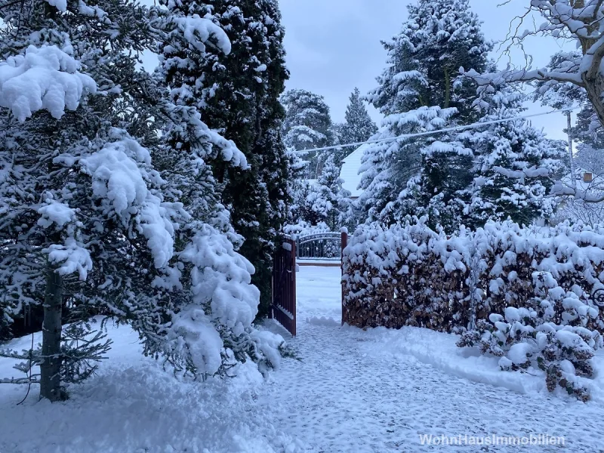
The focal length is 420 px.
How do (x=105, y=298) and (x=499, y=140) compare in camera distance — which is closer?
(x=105, y=298)

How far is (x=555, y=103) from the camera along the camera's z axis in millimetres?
21422

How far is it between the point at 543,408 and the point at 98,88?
5056mm

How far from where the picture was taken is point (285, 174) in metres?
7.45

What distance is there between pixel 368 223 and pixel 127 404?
14.0 metres

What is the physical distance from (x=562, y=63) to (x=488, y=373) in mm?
3738

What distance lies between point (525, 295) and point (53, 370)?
5.56 m

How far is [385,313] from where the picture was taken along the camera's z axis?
6984mm

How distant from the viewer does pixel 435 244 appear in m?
6.51

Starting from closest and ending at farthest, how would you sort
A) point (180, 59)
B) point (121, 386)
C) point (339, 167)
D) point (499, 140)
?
1. point (121, 386)
2. point (180, 59)
3. point (499, 140)
4. point (339, 167)

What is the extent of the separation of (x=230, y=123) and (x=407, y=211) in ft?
35.7

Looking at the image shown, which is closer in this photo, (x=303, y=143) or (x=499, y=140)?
(x=499, y=140)

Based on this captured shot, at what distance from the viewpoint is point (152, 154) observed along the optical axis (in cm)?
397

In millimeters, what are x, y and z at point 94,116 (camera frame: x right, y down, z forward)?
(-1652, -875, 3357)

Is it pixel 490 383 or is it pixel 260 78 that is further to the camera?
pixel 260 78

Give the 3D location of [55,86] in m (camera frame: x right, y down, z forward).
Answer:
(-1.41, -0.80, 2.41)

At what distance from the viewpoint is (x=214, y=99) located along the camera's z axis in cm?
604

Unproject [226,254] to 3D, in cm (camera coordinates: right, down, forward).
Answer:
(-59, 22, 330)

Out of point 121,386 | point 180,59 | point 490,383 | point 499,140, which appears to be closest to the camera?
point 121,386

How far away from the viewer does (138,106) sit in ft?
12.9

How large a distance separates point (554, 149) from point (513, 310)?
12.9 metres

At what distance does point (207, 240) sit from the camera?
3.32 metres

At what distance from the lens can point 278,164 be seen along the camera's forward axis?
24.1ft
